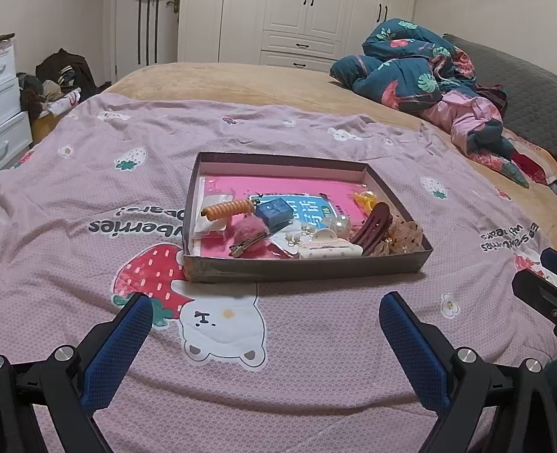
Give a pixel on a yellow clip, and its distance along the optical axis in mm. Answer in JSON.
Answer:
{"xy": [365, 202], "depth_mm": 430}

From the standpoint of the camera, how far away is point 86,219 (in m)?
0.308

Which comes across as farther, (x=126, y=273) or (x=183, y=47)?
(x=183, y=47)

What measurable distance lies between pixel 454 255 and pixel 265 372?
0.338 meters

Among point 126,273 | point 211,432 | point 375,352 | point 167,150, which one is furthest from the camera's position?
point 167,150

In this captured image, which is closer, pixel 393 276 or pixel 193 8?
pixel 393 276

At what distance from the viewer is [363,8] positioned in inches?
82.00

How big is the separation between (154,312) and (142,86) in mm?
990

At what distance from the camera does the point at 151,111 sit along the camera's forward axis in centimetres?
62.2

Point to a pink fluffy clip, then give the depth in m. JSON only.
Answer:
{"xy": [251, 233], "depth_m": 0.308}

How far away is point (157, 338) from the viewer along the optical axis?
21.1cm

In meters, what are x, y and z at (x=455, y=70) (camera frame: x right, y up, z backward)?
(0.949, 0.805, -1.083)

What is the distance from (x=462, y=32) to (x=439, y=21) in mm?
351

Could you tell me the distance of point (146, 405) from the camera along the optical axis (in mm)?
168

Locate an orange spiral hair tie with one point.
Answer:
(226,208)

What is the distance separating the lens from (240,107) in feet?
2.326

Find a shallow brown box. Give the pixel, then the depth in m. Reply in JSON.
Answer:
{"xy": [301, 270], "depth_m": 0.289}

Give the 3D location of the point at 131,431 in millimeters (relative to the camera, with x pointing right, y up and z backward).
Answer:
(-108, -157, -146)

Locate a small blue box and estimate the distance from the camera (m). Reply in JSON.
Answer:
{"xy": [275, 212], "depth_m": 0.349}

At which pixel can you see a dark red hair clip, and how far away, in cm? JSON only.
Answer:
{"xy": [374, 228], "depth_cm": 35.0}

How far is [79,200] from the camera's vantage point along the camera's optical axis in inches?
12.61

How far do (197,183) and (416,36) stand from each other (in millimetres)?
1481

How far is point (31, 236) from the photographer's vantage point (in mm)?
256
